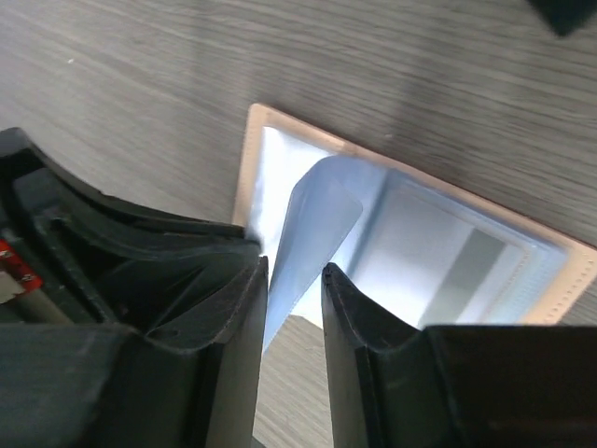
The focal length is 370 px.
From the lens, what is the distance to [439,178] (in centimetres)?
15.0

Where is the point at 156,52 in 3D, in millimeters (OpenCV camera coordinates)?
(-84, -100, 213)

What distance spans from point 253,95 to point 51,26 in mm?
185

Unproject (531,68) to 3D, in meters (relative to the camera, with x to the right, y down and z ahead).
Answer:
(0.079, -0.053, 0.123)

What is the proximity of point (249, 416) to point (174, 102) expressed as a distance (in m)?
0.182

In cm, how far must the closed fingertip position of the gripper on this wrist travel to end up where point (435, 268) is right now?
6.5

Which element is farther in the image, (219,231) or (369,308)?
(219,231)

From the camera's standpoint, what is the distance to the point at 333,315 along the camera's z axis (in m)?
0.094

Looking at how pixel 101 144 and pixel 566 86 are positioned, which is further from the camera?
pixel 101 144

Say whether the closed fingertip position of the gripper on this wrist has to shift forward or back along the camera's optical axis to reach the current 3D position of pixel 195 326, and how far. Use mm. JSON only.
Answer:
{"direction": "back", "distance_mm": 70}

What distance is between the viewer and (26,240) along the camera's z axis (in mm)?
100

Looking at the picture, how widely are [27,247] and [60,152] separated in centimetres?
25.1

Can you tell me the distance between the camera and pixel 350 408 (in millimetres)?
68

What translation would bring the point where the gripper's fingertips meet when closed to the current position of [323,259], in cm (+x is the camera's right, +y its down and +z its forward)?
(1.4, 0.0, 3.3)

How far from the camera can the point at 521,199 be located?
137 mm

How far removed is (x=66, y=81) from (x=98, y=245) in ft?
0.713

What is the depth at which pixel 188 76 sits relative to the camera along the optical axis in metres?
0.205

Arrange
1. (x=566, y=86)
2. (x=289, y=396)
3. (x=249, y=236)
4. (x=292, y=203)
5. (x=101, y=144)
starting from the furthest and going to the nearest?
(x=101, y=144) → (x=289, y=396) → (x=249, y=236) → (x=292, y=203) → (x=566, y=86)

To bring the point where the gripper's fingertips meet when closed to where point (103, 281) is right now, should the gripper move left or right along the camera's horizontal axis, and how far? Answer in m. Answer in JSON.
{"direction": "left", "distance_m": 0.069}

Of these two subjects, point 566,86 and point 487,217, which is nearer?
point 566,86

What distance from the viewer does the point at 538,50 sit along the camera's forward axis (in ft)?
0.396

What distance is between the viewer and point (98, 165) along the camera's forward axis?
0.281 metres

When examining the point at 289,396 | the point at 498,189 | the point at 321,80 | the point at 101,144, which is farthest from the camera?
the point at 101,144

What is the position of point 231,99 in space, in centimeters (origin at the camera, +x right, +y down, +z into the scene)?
(-3.6, -6.6, 19.4)

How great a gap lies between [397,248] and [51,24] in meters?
0.283

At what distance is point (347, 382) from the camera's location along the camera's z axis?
2.75 inches

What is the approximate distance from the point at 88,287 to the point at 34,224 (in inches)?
1.18
